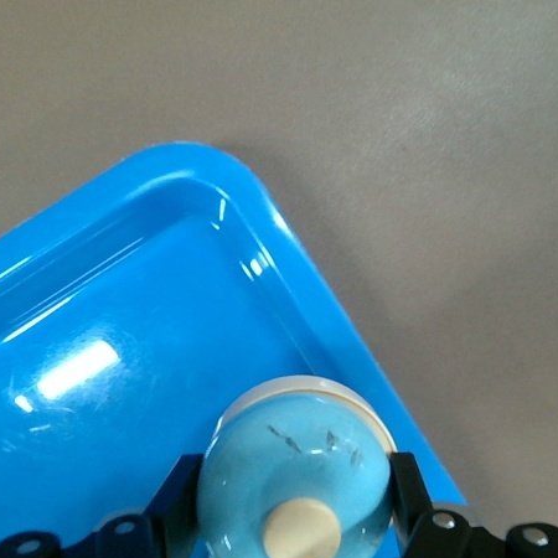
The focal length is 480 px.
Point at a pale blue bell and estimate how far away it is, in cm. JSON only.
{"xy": [293, 478], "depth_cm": 12.6}
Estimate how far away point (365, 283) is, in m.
0.22
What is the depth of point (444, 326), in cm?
21.9
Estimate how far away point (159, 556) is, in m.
0.11
